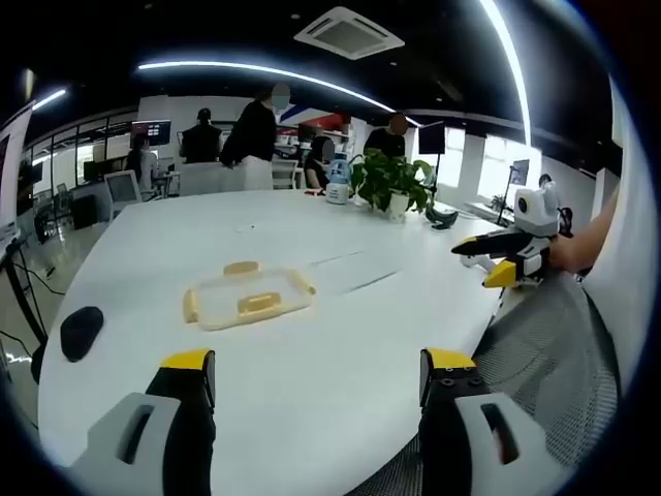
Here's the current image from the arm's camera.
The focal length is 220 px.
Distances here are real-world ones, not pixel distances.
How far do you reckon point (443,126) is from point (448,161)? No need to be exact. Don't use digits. Four hundred centimetres
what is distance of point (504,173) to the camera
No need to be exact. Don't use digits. Three hundred eighty-nine centimetres
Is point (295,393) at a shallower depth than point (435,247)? Yes
